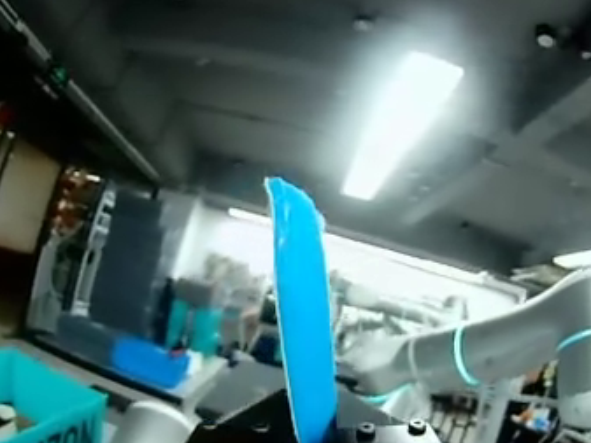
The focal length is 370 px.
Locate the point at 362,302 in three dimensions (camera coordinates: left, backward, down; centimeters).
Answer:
(-25.1, -135.6, 30.2)

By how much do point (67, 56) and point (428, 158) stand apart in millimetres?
3343

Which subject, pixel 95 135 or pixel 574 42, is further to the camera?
pixel 95 135

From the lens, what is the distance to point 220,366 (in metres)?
2.030

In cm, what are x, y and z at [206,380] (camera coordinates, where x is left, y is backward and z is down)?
(43.7, -162.6, 75.6)

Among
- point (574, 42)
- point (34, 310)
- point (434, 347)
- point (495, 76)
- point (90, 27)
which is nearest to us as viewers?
point (434, 347)

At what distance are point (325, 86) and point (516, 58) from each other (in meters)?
1.449

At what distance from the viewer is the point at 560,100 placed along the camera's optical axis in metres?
1.636

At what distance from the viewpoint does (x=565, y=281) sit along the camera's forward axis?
1.086 ft

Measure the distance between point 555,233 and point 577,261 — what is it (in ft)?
1.367

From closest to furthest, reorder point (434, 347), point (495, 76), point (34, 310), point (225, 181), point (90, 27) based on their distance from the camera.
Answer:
point (434, 347) → point (495, 76) → point (90, 27) → point (34, 310) → point (225, 181)

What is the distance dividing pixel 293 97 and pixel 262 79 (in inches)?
12.17

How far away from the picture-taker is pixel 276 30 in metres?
2.422

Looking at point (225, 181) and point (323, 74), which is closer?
point (323, 74)

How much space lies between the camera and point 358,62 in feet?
8.103

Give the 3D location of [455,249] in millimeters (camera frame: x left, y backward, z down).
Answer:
(-1920, -4175, 312)

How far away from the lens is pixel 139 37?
270.7cm

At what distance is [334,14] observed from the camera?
213.3 centimetres

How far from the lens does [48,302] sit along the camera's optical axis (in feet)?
11.353

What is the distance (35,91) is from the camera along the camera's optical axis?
3130mm

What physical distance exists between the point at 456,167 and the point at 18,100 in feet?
14.588

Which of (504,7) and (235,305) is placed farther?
(235,305)

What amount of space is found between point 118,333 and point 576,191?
11.578ft
